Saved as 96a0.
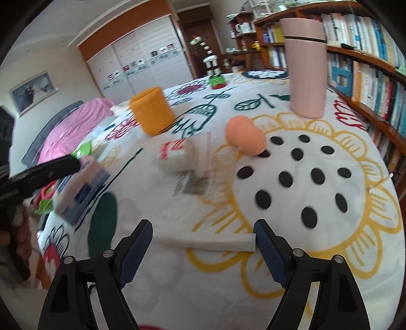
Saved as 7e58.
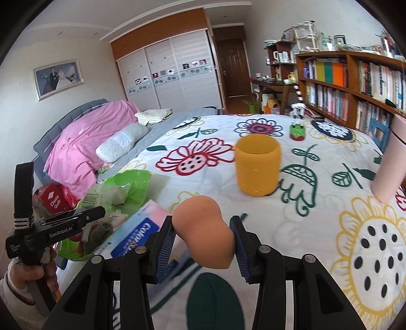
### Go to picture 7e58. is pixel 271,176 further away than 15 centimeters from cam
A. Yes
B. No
A. Yes

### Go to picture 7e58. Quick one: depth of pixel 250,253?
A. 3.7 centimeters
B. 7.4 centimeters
B. 7.4 centimeters

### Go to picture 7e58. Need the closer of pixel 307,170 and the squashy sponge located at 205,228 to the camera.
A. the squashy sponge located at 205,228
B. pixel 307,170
A. the squashy sponge located at 205,228

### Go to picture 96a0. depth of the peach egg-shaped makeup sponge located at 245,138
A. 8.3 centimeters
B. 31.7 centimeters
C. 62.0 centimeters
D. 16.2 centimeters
D. 16.2 centimeters

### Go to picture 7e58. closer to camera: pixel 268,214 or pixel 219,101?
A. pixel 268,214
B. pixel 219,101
A. pixel 268,214

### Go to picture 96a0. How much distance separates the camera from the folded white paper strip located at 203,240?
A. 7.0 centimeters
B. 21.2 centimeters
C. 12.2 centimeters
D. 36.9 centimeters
C. 12.2 centimeters

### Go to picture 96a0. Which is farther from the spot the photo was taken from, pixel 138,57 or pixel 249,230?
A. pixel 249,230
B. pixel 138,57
B. pixel 138,57

